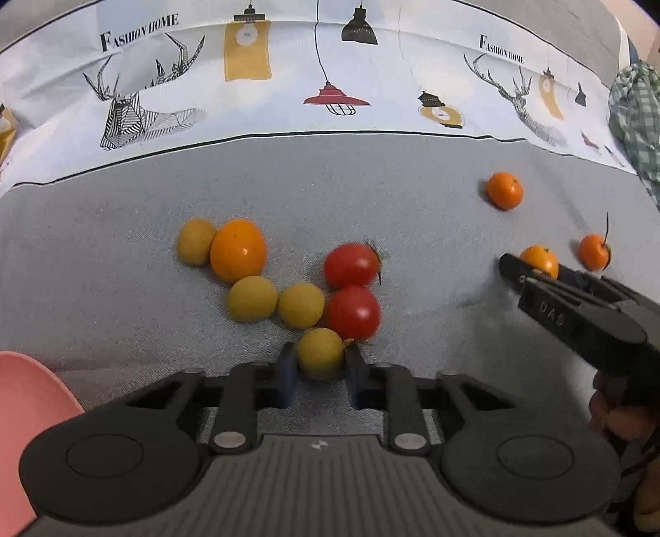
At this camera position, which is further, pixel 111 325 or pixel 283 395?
pixel 111 325

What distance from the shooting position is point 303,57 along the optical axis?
0.342 meters

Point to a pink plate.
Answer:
(29, 417)

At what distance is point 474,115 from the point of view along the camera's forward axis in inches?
13.94

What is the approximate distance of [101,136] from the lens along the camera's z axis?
25.2 cm

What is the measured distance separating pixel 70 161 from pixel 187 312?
0.806ft

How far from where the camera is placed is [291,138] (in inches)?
10.84

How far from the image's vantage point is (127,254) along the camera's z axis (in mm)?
191

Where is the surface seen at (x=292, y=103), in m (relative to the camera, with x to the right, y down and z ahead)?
(-0.034, -0.196, 0.307)

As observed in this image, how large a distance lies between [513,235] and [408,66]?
1.021 feet

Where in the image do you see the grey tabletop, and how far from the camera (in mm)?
(123, 289), 177 mm

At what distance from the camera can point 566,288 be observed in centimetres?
14.2

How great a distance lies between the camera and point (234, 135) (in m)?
0.269

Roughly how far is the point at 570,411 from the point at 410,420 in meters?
0.198

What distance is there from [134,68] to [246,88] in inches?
6.29

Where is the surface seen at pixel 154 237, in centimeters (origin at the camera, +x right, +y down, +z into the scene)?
(-12.4, -2.9, 20.2)

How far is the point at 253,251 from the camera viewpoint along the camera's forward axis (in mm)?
182

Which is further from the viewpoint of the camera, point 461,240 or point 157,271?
point 461,240

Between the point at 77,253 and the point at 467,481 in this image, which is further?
the point at 77,253
